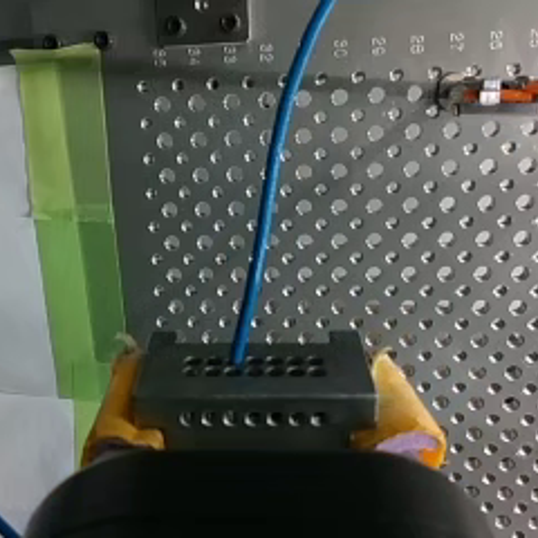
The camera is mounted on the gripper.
the green tape seen at (59, 72) len:
217 mm
width (the green tape seen at (59, 72)):
50 mm
lens-to-green tape seen at (59, 72) distance:
387 mm
